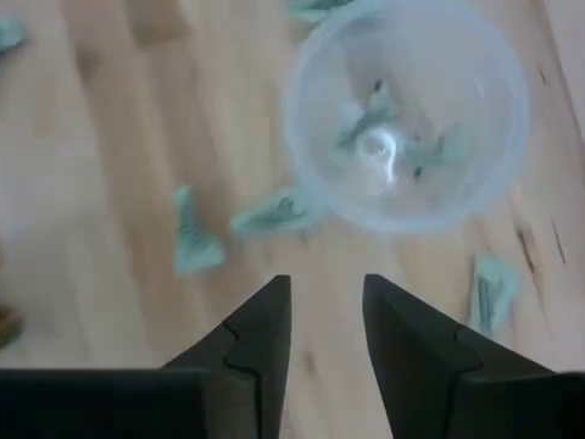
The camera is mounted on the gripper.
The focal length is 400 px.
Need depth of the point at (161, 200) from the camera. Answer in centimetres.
It's roughly 26.3 centimetres from the lens.
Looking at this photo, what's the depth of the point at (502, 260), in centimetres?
24.8 centimetres or so.
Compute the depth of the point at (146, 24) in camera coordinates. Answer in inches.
Roughly 10.4 inches from the viewpoint.
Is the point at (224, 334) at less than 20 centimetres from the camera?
yes
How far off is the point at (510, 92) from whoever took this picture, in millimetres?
Around 166 millimetres.
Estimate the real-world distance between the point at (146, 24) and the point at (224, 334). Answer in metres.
The distance is about 0.261 metres.
